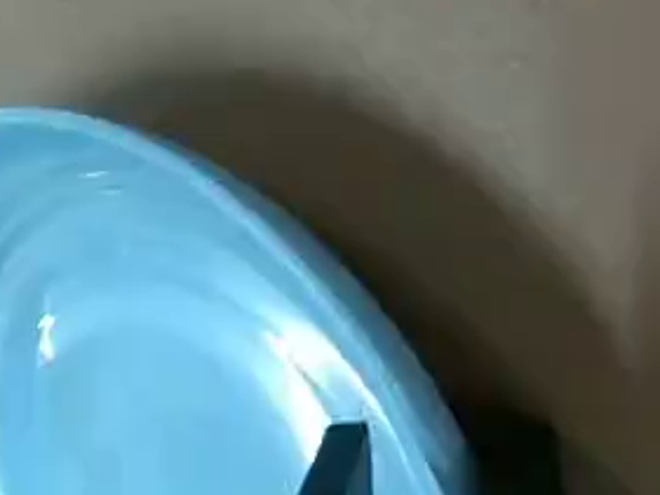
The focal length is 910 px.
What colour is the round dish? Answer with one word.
Blue
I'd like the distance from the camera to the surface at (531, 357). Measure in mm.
157
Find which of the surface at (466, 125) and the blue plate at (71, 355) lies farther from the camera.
blue plate at (71, 355)
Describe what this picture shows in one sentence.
A shiny, light blue round dish sits partly in view on a brownish surface, casting a dark shadow, with dark gripper parts at the bottom edge.
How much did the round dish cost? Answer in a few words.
Can't tell from the photo.
